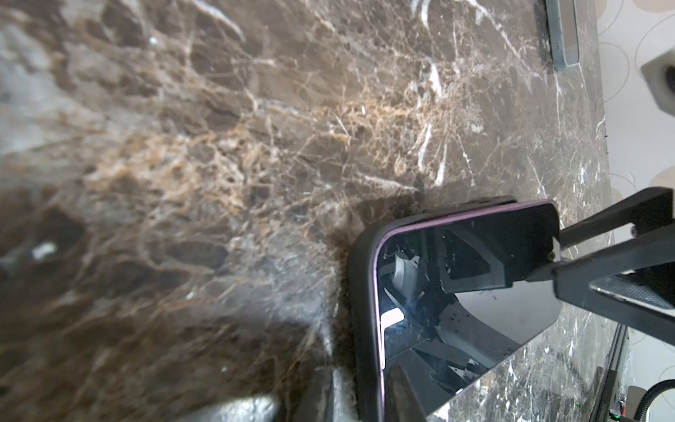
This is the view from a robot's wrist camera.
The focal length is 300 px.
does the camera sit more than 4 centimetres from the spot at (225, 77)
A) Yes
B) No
A
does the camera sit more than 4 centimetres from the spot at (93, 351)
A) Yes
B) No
A
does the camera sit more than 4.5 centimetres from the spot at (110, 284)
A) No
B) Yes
B
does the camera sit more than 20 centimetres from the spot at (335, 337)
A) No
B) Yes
A
